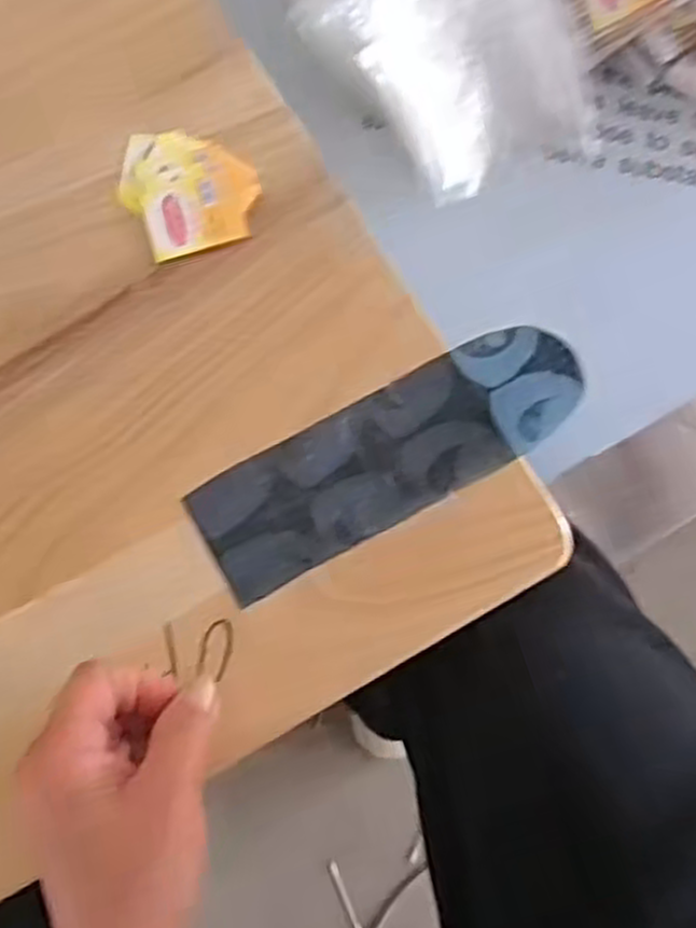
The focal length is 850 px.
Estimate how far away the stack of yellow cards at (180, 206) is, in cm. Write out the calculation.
Edge pixels: (117, 192), (261, 192)
True size ≈ 7.4 cm
Size in the image = 261 - 117 = 144 px
Distance = focal length * true size / size in the image = 850 * 7.4 / 144 = 43.7 cm
